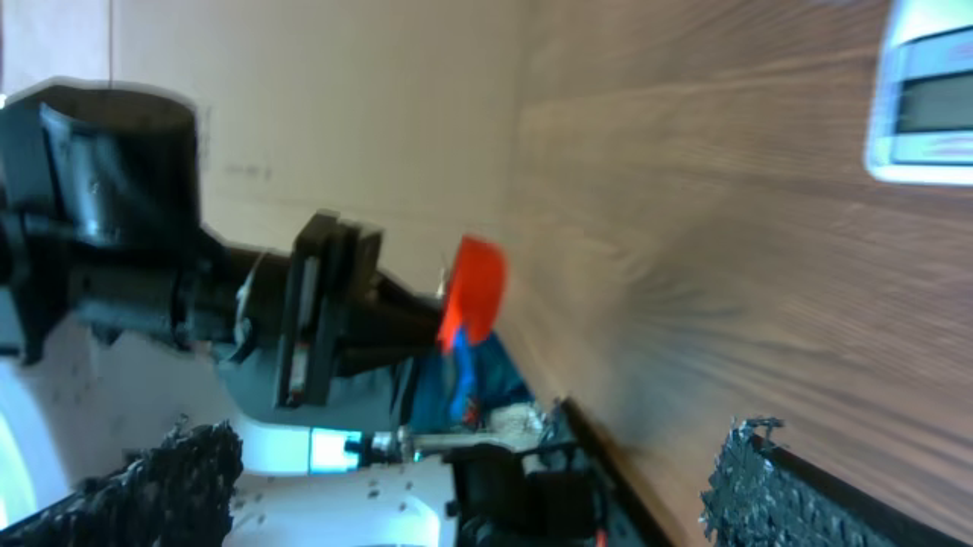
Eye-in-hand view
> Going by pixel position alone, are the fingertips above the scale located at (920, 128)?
no
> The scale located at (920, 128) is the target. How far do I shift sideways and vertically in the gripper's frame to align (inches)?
right: 7.7 and up: 1.5
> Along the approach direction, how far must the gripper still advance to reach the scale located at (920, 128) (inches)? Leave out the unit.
6.2
